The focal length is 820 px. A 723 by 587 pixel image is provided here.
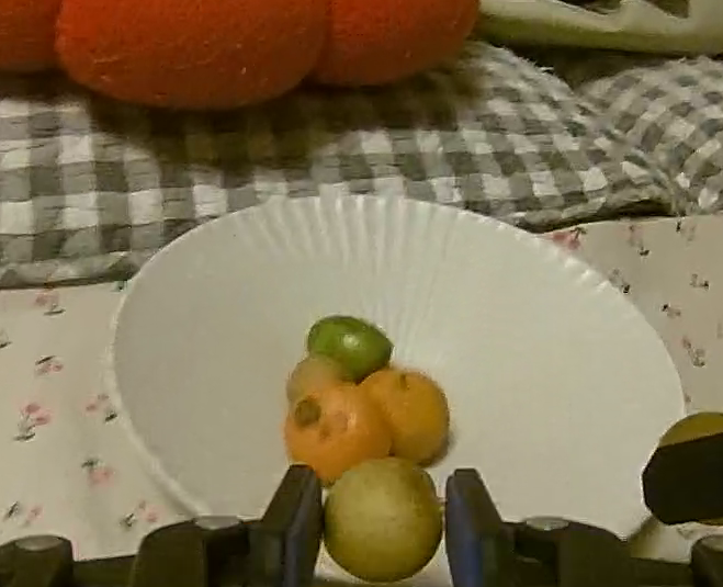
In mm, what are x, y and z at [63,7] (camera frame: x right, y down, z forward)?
(-137, -131, 342)

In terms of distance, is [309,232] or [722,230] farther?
[722,230]

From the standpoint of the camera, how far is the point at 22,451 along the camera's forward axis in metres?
0.281

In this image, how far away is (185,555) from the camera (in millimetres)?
95

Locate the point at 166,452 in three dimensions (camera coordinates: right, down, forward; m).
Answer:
(-0.061, 0.049, 0.246)

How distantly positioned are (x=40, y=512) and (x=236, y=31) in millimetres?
224

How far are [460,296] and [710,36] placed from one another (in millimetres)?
404

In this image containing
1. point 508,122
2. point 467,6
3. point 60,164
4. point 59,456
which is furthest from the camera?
point 508,122

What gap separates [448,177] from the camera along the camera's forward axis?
0.433 metres

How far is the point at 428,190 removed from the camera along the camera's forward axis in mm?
425

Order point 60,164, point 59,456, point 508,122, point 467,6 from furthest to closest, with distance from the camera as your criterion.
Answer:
point 508,122 → point 467,6 → point 60,164 → point 59,456

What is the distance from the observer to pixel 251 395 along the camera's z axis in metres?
0.304

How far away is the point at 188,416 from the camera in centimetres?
27.4

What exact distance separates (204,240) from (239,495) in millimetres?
131

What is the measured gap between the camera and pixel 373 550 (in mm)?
140

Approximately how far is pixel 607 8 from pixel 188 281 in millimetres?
444

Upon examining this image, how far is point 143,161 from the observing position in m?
0.384

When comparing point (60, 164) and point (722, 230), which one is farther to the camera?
point (722, 230)

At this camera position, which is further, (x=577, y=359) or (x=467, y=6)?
(x=467, y=6)

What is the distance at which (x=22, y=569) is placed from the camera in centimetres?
8.8

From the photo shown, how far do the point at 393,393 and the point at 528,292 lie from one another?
0.328 feet

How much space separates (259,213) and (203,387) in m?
0.101

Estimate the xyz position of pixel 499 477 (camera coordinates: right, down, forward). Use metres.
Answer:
(0.051, 0.068, 0.294)
